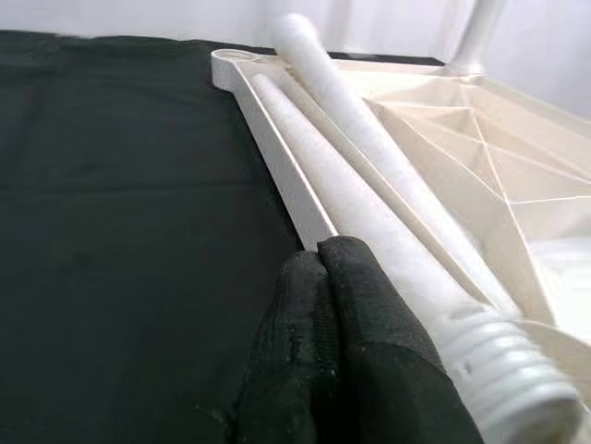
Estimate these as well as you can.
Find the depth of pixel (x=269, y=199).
24.7 cm

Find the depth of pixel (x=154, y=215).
23.0 cm

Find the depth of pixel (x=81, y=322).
16.7 cm

